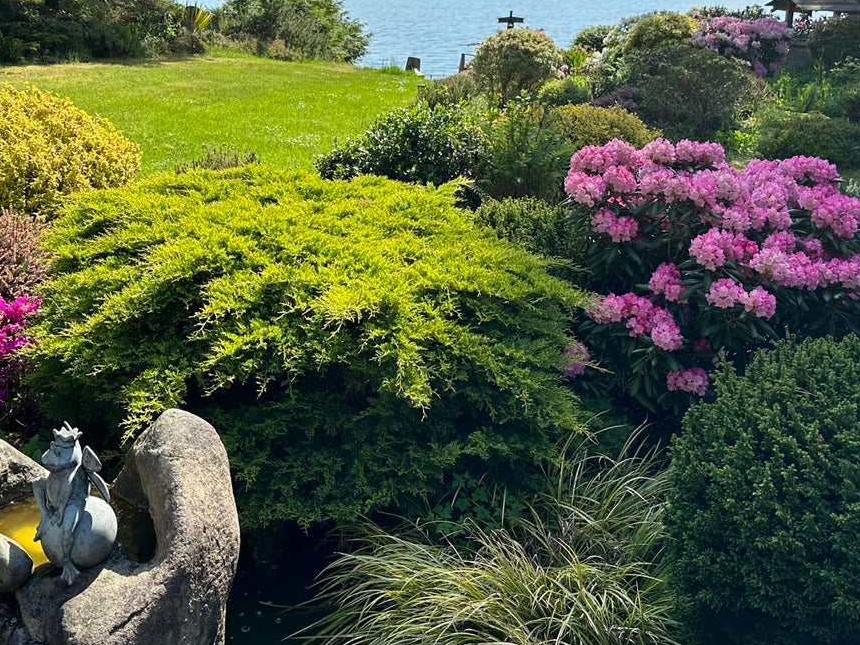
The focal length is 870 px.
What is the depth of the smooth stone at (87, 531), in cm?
230.7
